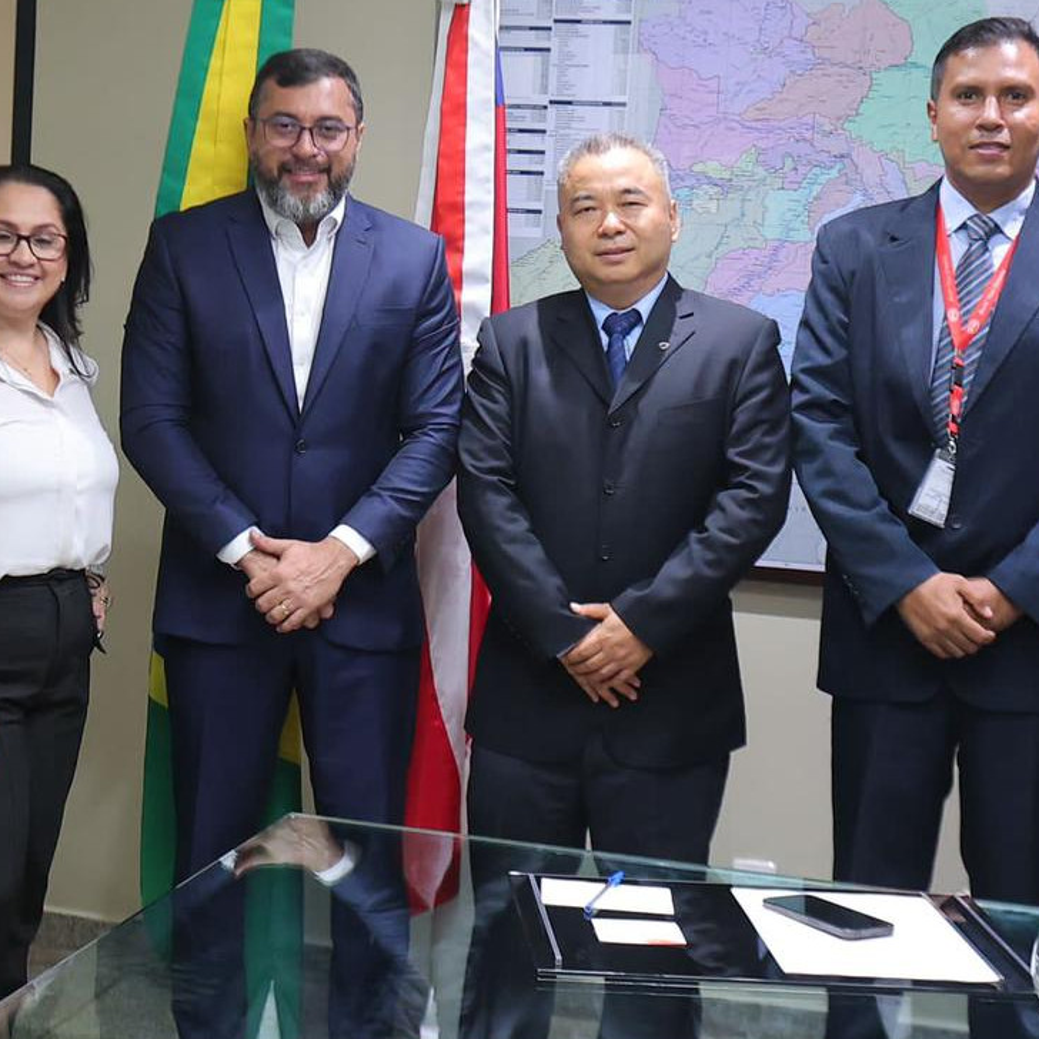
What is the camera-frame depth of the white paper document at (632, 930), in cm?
166.8
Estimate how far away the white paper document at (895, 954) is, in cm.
163.6
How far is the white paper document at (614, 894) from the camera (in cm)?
178.9
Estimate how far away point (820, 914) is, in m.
1.72
